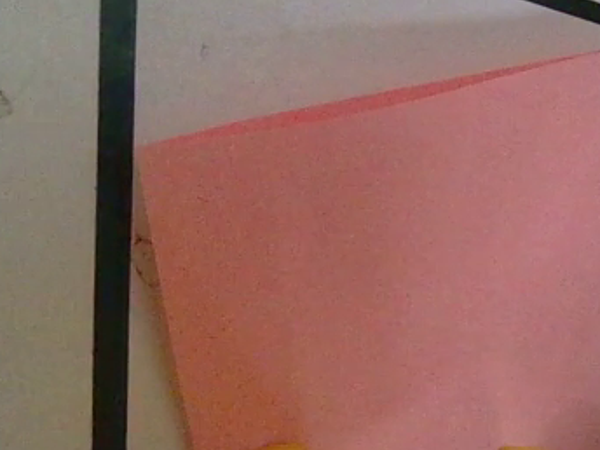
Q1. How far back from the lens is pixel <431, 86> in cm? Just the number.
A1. 10.3

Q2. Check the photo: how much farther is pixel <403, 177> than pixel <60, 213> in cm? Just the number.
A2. 2.3

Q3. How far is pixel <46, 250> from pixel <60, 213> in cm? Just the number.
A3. 0.4

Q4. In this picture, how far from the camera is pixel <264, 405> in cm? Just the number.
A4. 9.1

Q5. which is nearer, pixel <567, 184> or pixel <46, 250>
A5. pixel <46, 250>

